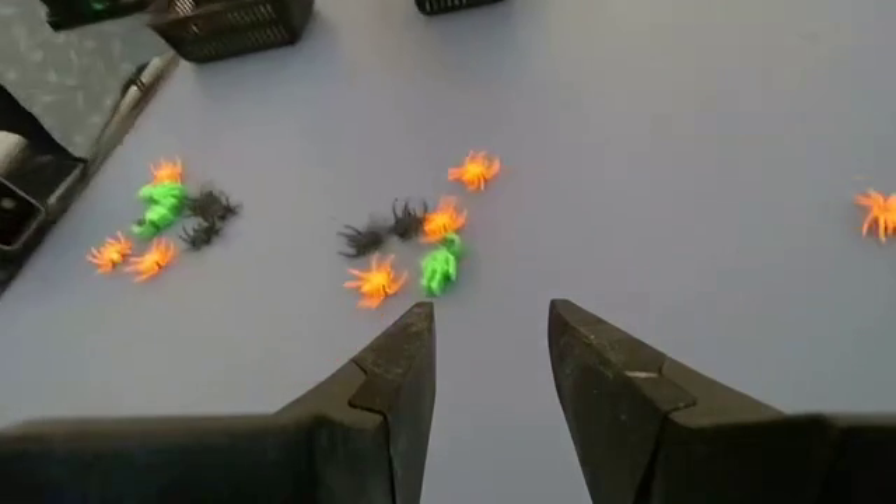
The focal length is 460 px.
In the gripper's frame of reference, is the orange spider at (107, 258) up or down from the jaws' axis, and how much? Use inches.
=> 2.3 down
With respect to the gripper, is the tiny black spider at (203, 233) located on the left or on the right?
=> left
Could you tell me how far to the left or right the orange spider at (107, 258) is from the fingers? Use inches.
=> 9.7 left
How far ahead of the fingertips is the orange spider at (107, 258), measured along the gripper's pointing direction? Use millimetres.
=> 194
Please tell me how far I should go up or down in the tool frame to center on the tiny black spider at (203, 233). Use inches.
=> 1.6 down
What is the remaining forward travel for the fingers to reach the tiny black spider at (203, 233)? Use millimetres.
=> 196
